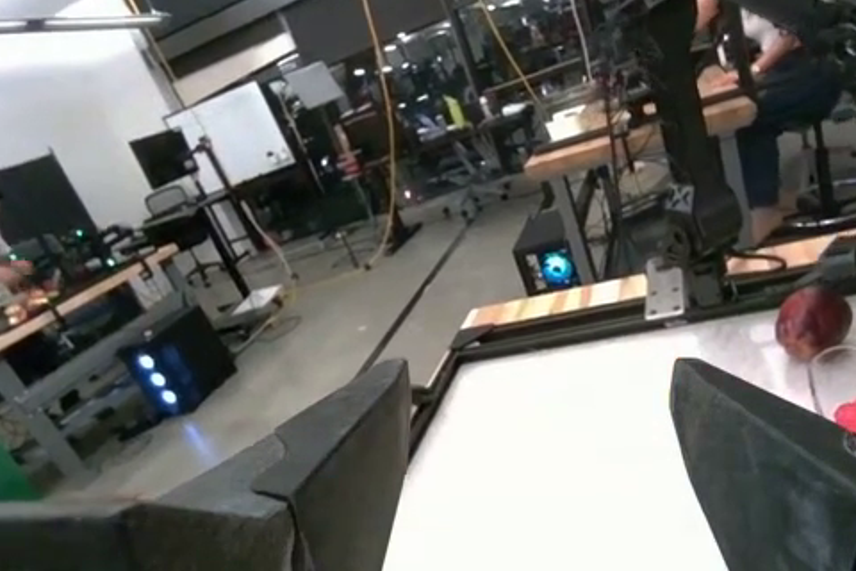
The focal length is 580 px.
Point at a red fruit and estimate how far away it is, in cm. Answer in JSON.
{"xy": [815, 316], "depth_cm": 58.7}
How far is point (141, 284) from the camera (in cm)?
338.4
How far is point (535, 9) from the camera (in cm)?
422.9
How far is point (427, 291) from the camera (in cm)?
362.7
